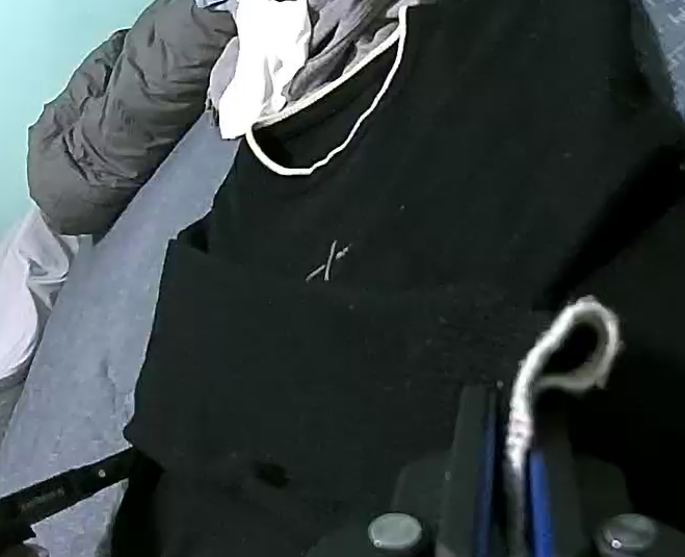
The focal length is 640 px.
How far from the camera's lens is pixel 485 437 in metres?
0.10

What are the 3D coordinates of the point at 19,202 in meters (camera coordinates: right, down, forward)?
(-0.952, -0.198, 1.681)

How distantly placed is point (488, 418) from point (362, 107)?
0.34 m

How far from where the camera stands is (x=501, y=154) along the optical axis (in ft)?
0.80

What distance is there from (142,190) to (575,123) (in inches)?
37.19

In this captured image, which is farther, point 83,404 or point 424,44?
point 83,404

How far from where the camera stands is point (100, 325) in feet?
2.67

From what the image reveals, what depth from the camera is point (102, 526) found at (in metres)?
0.46

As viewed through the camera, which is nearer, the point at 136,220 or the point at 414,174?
the point at 414,174

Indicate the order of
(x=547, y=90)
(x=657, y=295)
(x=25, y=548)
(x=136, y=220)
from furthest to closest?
1. (x=136, y=220)
2. (x=25, y=548)
3. (x=547, y=90)
4. (x=657, y=295)

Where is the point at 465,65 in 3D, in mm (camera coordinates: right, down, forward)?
(60, -110, 313)

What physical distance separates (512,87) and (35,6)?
1.35 meters

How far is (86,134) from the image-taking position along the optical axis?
104.6 cm

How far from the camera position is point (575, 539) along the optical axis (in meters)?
0.07

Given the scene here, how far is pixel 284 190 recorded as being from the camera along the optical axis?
1.464 feet

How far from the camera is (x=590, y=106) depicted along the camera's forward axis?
0.674 feet

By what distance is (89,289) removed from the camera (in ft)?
3.29

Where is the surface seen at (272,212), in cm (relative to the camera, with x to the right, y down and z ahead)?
(-4.9, -4.5, 44.5)

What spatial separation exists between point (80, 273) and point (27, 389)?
0.24 m

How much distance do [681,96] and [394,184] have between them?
149 millimetres

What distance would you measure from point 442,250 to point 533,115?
65mm

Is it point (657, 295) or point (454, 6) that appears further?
point (454, 6)

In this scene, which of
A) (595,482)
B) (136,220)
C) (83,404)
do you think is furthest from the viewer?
(136,220)
